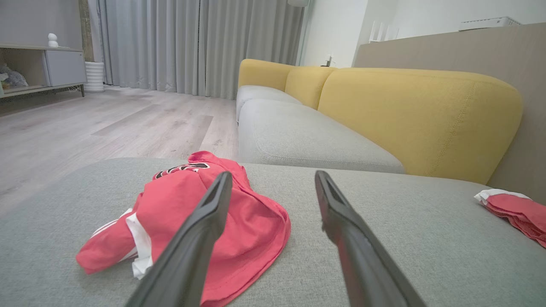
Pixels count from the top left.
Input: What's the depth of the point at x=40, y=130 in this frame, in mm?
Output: 1309 mm
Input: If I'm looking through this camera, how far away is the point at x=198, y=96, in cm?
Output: 335.5 cm
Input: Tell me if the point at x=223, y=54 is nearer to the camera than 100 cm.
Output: nope
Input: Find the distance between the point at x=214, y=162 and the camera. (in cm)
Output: 31.1 cm
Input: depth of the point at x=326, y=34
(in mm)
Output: 2351 mm
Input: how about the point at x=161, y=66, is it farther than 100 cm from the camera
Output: yep
